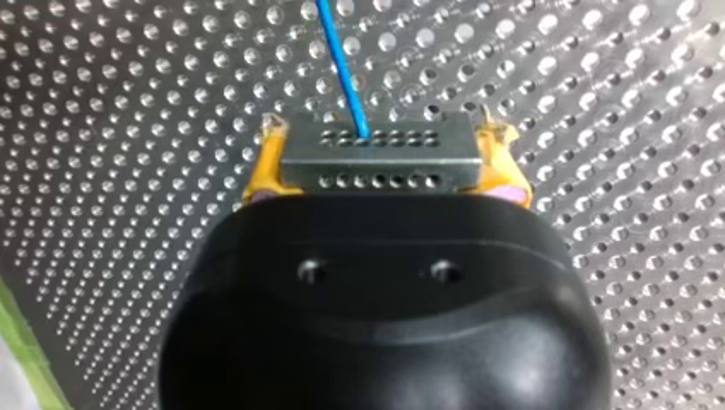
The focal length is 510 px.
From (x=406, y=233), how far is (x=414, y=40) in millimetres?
207

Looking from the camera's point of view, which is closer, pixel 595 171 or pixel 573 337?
pixel 573 337

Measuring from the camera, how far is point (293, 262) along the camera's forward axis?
7.9cm

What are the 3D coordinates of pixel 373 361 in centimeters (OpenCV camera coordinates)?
(0.2, 2.0, 6.6)

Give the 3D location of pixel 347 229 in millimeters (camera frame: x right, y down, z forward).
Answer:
(-2, 3, 86)

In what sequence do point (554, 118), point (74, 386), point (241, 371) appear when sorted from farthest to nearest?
1. point (74, 386)
2. point (554, 118)
3. point (241, 371)

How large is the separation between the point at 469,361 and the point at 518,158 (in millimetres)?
237

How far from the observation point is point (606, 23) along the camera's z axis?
0.244m

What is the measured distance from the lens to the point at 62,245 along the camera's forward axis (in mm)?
423

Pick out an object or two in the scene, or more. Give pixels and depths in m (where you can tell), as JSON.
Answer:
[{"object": "connector", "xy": [377, 149], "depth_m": 0.121}, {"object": "blue cable", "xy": [342, 58]}]

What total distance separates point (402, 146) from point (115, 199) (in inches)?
12.67

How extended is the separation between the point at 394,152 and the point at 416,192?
11mm

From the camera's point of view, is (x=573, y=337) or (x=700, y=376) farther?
(x=700, y=376)

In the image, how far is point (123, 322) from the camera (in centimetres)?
45.5

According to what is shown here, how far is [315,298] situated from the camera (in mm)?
73

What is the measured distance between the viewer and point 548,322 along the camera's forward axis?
7.3 cm

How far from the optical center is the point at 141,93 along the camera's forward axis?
32.8cm

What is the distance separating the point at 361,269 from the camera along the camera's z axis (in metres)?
0.078
